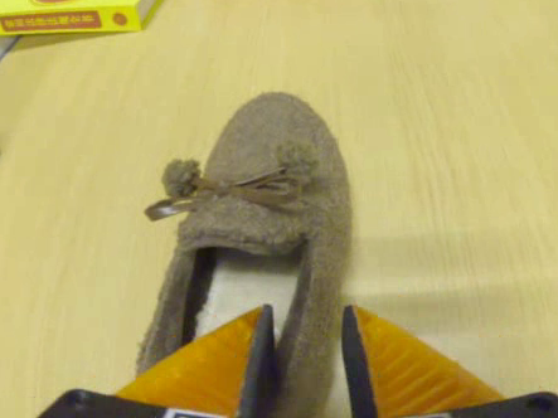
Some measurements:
Guess how far point (112,335) is from the lens.
20.6 centimeters.
How far does the camera sit from point (49,1)?
37.0 centimeters.
Relative to the camera, is point (460,277) nearer than point (374,385)? (Y/N)
N.
Estimate depth: point (217,288).
20.7 centimeters.
